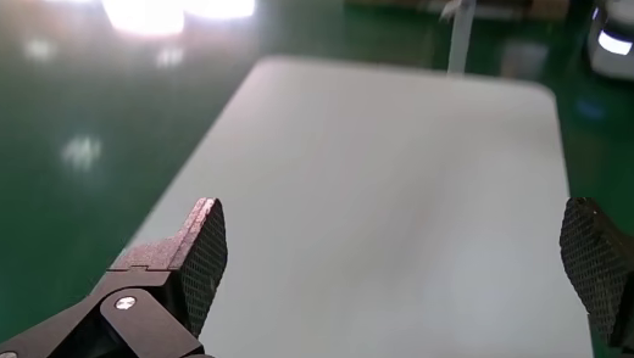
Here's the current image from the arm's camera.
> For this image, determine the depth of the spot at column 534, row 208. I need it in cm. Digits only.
71.1
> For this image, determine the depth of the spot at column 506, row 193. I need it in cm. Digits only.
73.1
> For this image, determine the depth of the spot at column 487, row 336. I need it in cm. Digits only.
58.0
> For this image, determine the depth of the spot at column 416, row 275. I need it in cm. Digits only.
63.0
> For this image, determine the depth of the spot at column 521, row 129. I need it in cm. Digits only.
83.5
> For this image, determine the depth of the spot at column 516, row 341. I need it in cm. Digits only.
57.8
